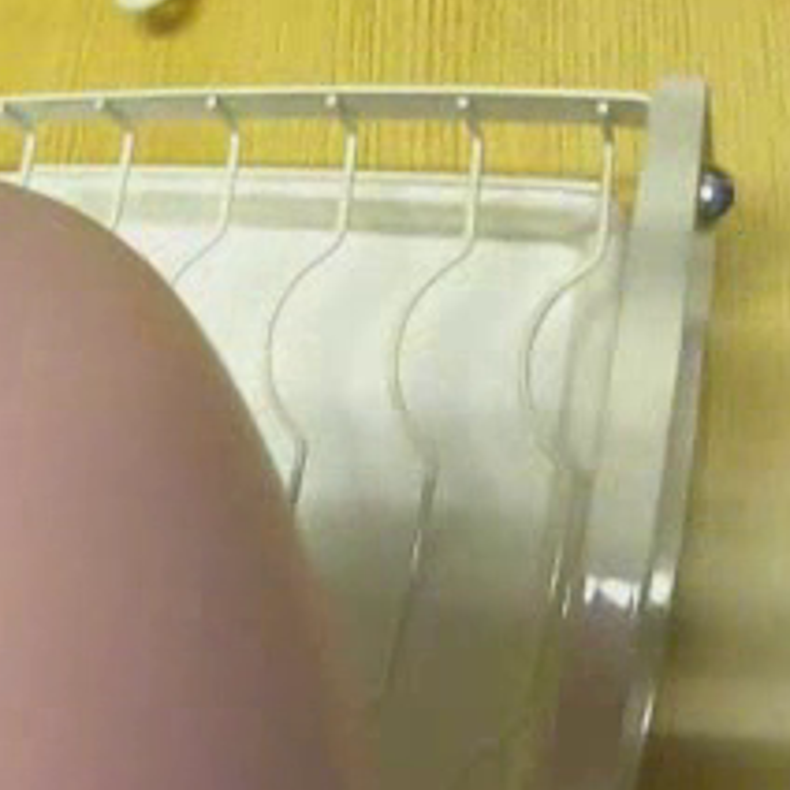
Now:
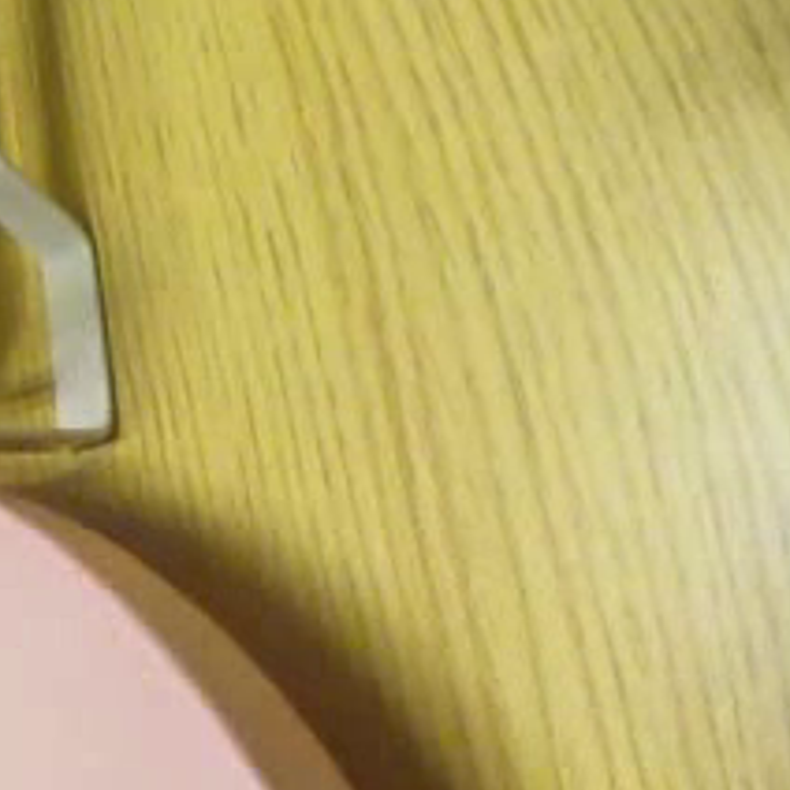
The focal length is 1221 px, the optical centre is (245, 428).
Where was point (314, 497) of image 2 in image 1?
out of view
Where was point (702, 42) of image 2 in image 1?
out of view
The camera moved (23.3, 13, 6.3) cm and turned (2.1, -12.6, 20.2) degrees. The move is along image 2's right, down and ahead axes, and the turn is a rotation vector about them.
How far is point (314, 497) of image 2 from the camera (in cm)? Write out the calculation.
In image 1: out of view, so can't triangulate
Depth by eye ≈ 16.6 cm
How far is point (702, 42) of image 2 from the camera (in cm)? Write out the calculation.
In image 1: out of view, so can't triangulate
Depth by eye ≈ 13.3 cm
